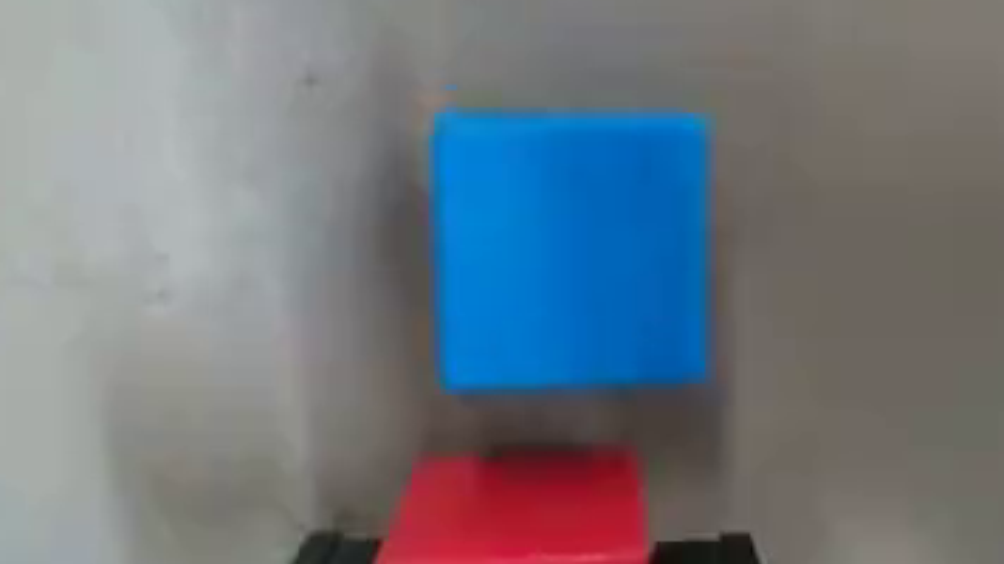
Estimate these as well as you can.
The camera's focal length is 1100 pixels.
If this photo were flipped upside down, would the red block at (514, 556) appear above the blue magnetic block at (571, 212)?
yes
Once the picture is rotated 180 degrees, which would have the smaller top-origin y pixel value, the blue magnetic block at (571, 212) or the red block at (514, 556)?
the red block
